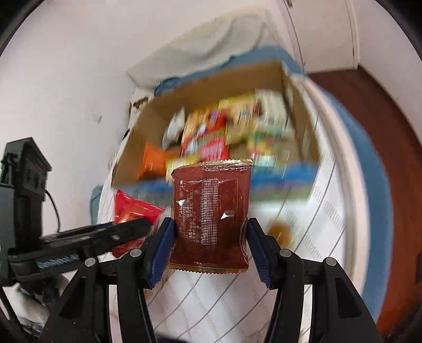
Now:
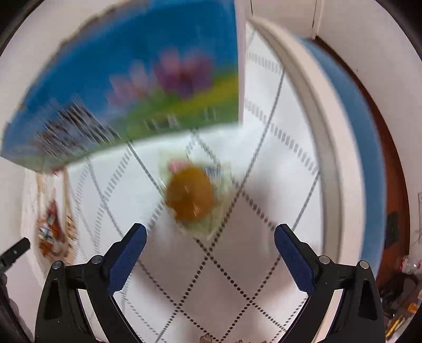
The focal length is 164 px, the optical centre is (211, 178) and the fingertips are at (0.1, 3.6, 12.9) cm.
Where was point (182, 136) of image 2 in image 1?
[276, 205]
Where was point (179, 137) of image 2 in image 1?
[275, 205]
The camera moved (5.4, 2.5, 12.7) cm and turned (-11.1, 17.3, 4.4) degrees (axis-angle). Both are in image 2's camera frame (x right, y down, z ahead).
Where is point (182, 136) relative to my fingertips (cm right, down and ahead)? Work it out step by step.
Match in image 1: (276, 205)
Lens distortion: too large to triangulate
Depth ≈ 14.4 cm
Right of the camera = (x − centre x) × depth / focal length = (182 − 211) × 14.4 / 164 = -2.5 cm
Down from the camera = (y − centre y) × depth / focal length = (136 − 178) × 14.4 / 164 = -3.7 cm
From the fingertips = (right, down, depth) − fingertips = (-2.5, -3.7, 14.4) − (0.1, 3.6, 12.9) = (-2.6, -7.3, 1.5) cm
Between the fingers? no
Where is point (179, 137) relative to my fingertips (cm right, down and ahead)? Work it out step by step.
Match in image 1: (275, 205)
Lens distortion: too large to triangulate
Depth ≈ 14.4 cm
Right of the camera ≈ -2.9 cm
Down from the camera ≈ -3.8 cm
From the fingertips = (right, down, depth) − fingertips = (-2.9, -3.8, 14.4) − (0.1, 3.6, 12.9) = (-3.0, -7.4, 1.5) cm
Between the fingers? no
